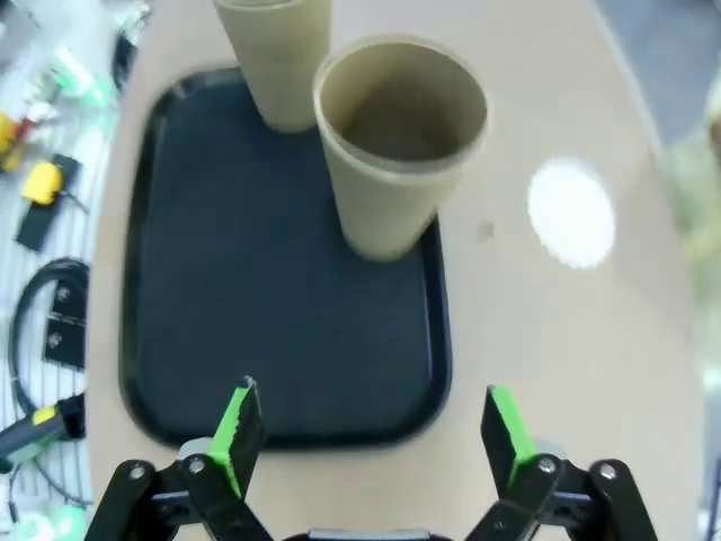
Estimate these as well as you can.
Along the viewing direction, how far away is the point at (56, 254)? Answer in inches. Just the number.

18.2

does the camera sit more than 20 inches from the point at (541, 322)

Nope.

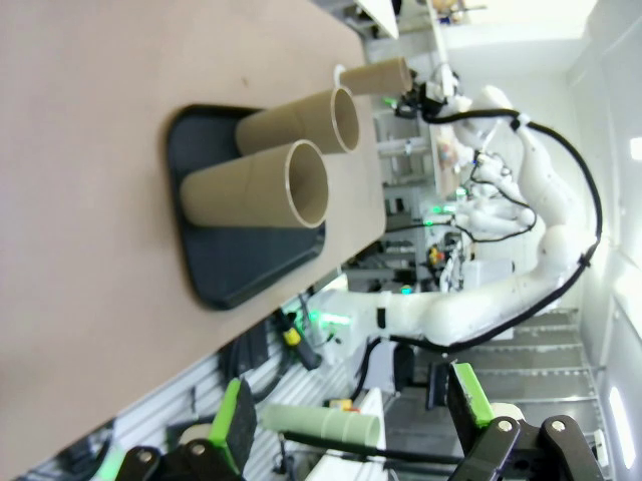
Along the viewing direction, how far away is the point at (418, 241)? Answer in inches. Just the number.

86.8

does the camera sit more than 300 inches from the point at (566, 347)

Nope.

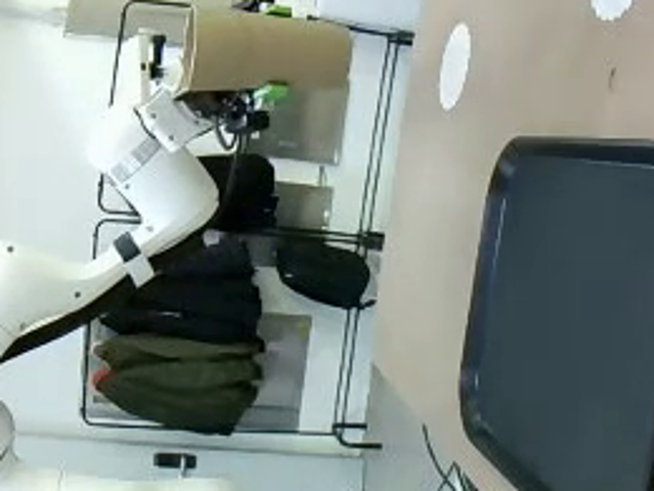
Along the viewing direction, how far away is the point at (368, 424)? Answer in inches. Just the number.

181.8

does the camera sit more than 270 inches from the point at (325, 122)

Nope.

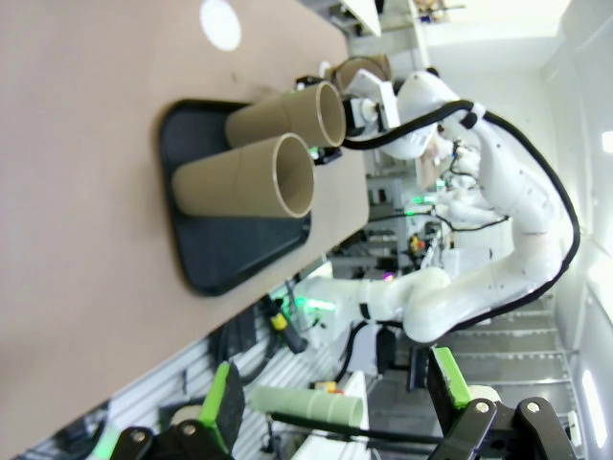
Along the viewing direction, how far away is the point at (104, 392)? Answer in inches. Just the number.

11.8

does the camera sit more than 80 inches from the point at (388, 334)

Yep.

